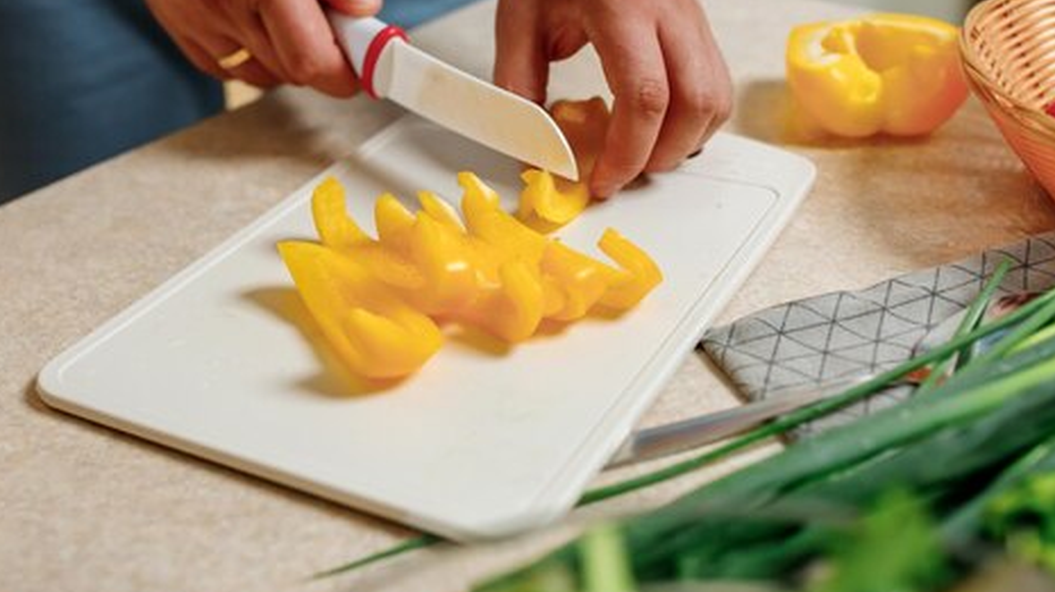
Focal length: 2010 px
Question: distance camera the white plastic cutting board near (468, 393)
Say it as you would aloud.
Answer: Seventy-nine centimetres

